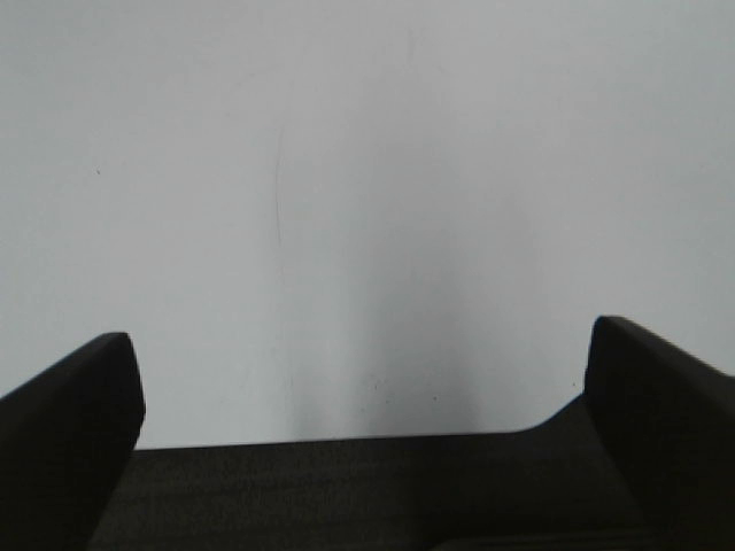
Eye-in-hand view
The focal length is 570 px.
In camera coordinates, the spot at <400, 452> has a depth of 0.29 meters.
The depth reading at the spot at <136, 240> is 0.34 meters.
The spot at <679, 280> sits 0.33 meters from the camera.
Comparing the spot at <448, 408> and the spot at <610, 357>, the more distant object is the spot at <448, 408>.
